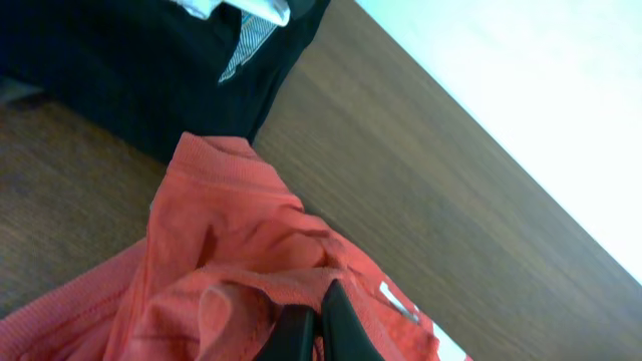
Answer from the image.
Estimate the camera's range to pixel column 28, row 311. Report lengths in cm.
Estimated at 13.8 centimeters.
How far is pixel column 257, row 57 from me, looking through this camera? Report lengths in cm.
It's roughly 22.9 centimeters from the lens.
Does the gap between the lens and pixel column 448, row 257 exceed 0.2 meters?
yes
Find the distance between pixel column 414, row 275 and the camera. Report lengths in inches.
I'd say 10.6 inches.
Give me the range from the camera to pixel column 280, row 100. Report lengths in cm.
26.3 centimeters, roughly.
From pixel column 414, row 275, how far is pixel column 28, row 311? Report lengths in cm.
It's about 24.2 centimeters.
